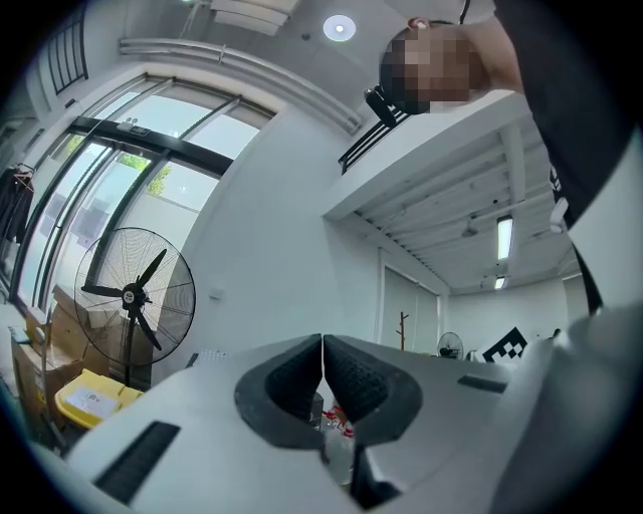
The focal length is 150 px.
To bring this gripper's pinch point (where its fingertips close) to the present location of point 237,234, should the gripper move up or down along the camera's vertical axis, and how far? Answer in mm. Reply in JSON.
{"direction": "up", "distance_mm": 276}

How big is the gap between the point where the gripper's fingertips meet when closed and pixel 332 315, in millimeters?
1779

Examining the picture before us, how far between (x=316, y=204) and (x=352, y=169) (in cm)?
65.5

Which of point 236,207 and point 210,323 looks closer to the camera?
point 210,323

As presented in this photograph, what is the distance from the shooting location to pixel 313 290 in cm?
170.0

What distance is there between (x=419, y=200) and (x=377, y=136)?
4.096 ft

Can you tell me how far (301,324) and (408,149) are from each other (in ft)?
6.302

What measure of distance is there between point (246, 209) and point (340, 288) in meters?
1.449

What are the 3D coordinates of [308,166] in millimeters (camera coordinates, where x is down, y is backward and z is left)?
(-1398, -2111, 194)

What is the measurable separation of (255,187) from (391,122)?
2118 millimetres

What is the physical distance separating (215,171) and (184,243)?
3.848 ft

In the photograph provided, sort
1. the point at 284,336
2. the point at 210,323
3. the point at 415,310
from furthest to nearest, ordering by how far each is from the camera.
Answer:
1. the point at 415,310
2. the point at 284,336
3. the point at 210,323

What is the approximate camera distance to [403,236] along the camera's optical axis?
8.563 ft

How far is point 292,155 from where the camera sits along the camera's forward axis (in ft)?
6.516

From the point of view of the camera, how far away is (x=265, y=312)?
1.349m

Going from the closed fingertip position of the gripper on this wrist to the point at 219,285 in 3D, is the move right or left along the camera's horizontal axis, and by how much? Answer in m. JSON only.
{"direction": "left", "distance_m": 0.902}

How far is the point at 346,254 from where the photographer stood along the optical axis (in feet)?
6.954

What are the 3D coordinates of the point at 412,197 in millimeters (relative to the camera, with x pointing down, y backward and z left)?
(-797, -1757, -1201)

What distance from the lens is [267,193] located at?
5.357 ft

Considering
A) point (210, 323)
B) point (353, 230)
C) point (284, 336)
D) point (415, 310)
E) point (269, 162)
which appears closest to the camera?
point (210, 323)

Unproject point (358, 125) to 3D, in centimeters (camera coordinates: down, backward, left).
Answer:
(-302.6, -279.1, -83.9)

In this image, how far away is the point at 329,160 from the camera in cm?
242.0

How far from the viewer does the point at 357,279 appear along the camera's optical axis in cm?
213.9

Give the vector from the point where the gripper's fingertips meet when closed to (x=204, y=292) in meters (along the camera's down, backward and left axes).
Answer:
(0.248, -0.975, 1.003)

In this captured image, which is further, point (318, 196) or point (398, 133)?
point (318, 196)

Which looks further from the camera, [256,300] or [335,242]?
[335,242]

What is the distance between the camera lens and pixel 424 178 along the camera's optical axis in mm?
1453
